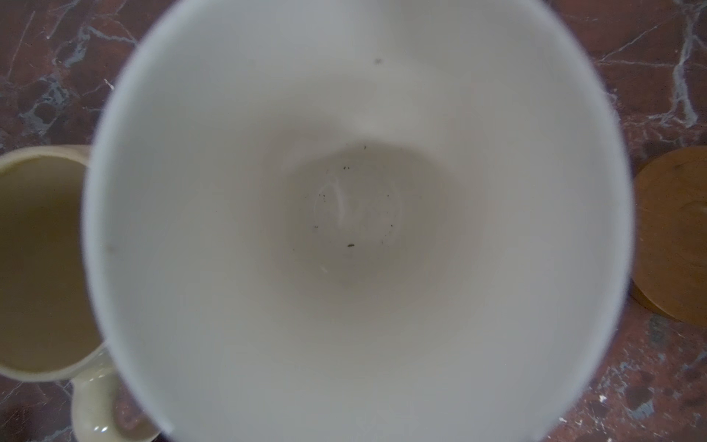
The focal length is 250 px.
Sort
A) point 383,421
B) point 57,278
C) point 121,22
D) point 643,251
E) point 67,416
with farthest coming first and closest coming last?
point 121,22 > point 67,416 > point 643,251 > point 57,278 > point 383,421

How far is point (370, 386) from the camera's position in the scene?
0.058 metres

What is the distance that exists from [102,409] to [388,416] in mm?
130

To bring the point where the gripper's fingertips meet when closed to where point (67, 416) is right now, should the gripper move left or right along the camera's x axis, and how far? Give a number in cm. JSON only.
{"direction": "left", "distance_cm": 21.8}

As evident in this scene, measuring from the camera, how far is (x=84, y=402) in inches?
4.09

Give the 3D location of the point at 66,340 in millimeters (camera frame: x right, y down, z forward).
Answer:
(-129, 51, 112)

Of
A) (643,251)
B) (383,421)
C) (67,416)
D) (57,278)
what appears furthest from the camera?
(67,416)

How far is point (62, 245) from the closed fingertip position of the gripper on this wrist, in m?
0.158

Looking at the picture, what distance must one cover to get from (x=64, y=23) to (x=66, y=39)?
0.014m

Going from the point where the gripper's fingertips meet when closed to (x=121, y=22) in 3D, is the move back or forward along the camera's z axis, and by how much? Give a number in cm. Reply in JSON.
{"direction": "forward", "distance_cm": 11.7}

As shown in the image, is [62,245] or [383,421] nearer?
[383,421]

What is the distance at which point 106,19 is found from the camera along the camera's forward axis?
212 millimetres

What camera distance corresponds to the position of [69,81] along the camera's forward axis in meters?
0.210

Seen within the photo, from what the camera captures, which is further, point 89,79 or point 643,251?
point 89,79

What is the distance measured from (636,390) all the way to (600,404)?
2.5 cm

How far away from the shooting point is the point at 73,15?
0.703 feet

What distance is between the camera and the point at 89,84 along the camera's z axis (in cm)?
20.9

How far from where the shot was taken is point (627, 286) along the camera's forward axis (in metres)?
0.167

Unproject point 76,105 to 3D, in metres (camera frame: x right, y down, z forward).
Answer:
(-0.232, -0.090, 0.208)

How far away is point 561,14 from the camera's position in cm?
18.7

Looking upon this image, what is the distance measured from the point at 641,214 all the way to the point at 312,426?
235 millimetres

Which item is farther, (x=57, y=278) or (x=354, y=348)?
(x=57, y=278)

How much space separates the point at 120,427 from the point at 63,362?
0.036 metres

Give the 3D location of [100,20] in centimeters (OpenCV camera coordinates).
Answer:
(-21.6, -15.9, 21.2)

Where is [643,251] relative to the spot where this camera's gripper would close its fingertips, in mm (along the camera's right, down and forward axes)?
(191, -32, 68)

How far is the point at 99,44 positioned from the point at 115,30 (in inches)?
0.66

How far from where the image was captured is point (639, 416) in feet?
0.540
